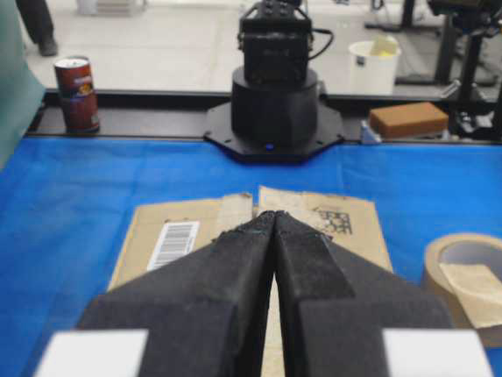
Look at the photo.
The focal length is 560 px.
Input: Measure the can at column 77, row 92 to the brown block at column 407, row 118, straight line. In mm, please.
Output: Around 506 millimeters
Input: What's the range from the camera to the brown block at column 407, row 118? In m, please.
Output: Around 0.851 meters
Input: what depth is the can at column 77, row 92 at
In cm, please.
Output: Around 84.9 centimeters
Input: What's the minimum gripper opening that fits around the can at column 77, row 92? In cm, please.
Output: Around 5.4 centimeters
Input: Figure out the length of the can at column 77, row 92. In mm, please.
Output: Around 118 millimeters
